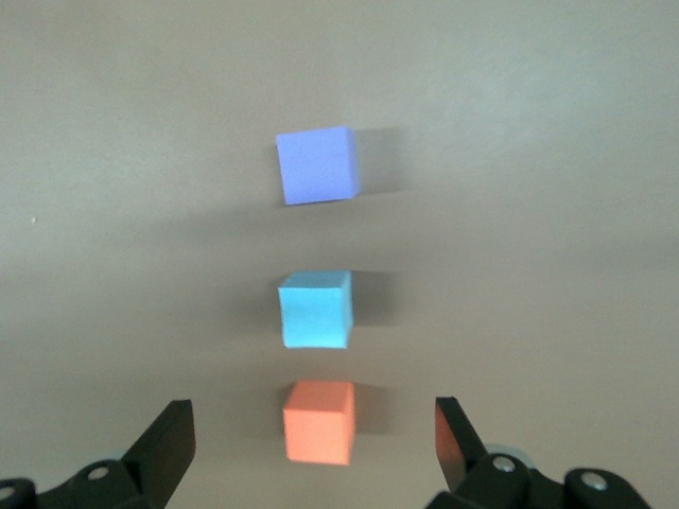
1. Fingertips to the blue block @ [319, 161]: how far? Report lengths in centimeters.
22.6 centimeters
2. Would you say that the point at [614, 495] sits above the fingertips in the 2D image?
no
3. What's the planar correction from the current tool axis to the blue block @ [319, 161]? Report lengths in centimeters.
0.6 centimeters left / 11.7 centimeters up
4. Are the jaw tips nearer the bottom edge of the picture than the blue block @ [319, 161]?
yes
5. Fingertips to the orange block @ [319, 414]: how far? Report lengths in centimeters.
26.6 centimeters
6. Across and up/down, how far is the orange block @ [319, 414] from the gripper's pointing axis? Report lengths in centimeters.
0.9 centimeters left / 12.6 centimeters down
